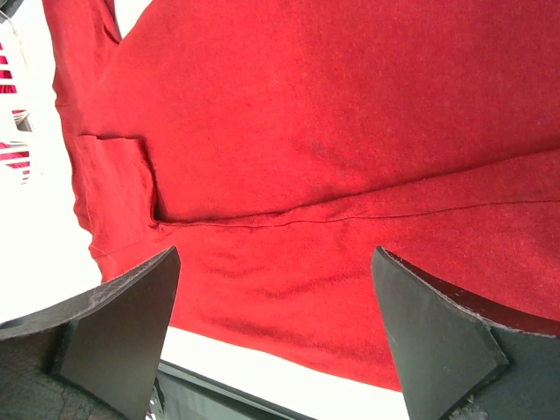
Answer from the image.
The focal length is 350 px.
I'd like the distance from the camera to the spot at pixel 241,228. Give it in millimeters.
306 millimeters
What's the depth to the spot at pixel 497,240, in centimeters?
17.8 centimeters
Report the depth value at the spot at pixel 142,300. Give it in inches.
4.3 inches
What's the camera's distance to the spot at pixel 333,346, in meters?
0.277 meters
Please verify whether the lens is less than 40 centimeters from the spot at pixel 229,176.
yes
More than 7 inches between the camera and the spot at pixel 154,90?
yes
